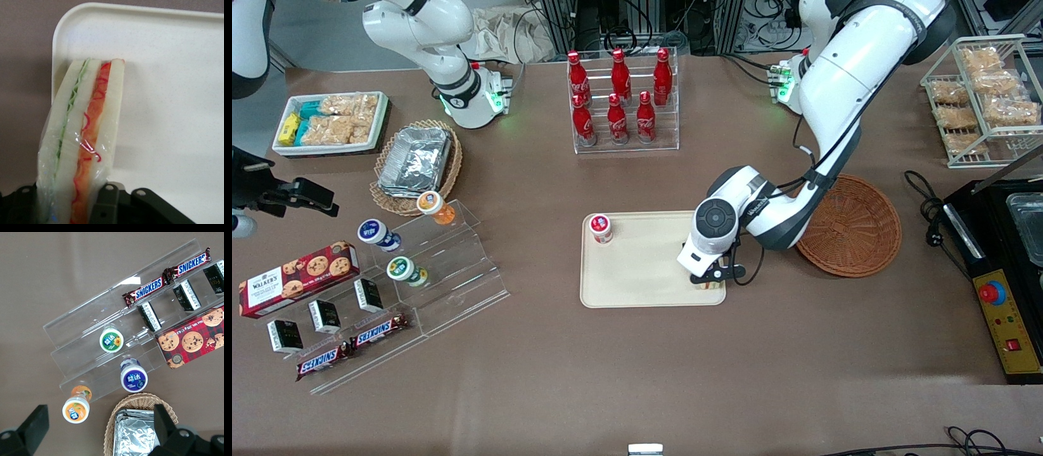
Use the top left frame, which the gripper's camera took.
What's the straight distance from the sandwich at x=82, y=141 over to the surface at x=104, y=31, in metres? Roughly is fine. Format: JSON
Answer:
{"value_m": 0.10}
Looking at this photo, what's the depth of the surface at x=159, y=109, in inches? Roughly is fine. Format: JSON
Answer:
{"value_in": 7}
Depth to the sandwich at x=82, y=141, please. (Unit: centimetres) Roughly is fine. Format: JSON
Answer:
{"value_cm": 12}
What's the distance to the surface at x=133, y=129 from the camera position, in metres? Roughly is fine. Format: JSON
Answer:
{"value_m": 0.19}
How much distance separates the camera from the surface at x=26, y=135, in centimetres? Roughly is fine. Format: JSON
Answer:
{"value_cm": 21}
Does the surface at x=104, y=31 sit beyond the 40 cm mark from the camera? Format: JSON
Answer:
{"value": false}
